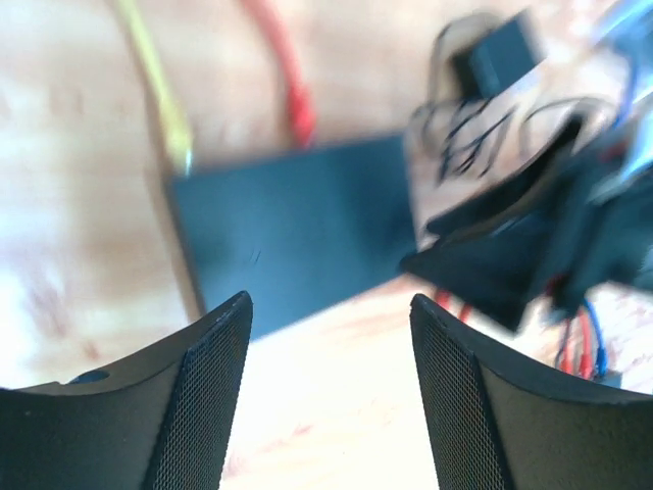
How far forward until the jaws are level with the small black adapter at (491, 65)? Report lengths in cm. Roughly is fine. about 22 centimeters
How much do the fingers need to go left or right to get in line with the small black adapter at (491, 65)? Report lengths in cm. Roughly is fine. 12 centimeters right
